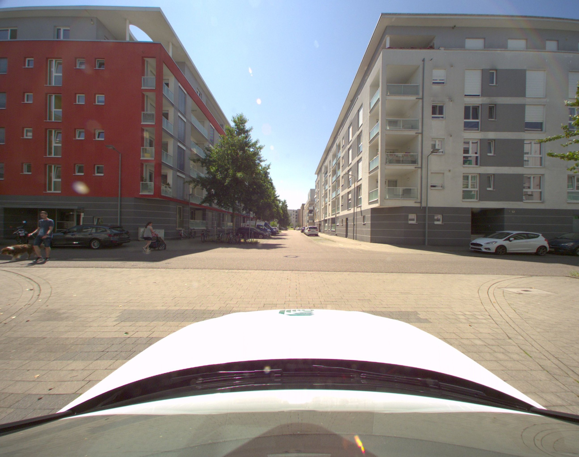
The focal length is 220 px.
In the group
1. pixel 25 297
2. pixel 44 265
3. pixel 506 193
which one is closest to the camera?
pixel 25 297

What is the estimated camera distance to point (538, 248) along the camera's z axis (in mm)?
13193

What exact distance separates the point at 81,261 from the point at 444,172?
76.4ft

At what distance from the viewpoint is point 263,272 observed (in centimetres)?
695

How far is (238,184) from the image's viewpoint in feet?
61.7

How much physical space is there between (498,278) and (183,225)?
2329 centimetres

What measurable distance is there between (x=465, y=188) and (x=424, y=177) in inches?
142

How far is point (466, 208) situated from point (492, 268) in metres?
11.8

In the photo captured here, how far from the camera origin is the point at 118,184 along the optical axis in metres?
17.4

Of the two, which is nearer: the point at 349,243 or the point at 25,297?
the point at 25,297

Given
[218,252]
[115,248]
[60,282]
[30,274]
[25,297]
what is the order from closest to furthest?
1. [25,297]
2. [60,282]
3. [30,274]
4. [218,252]
5. [115,248]

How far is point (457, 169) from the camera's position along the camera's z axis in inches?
693

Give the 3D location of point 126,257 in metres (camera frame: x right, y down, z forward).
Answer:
(-7.32, 1.31, 9.53)

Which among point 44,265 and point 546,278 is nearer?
point 546,278

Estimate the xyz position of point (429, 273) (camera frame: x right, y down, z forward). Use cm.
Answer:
(446, 151, 711)

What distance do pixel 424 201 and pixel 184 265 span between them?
58.8 ft

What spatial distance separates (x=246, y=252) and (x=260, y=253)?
83 centimetres

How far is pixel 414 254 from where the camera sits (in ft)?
41.4

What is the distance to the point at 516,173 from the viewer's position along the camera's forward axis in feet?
57.8

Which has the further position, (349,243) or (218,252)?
(349,243)

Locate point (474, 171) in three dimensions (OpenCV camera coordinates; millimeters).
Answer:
(14725, -4449, 17621)

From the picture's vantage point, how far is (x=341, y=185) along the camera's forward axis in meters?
32.1

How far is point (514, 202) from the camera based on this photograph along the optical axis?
17.6 meters
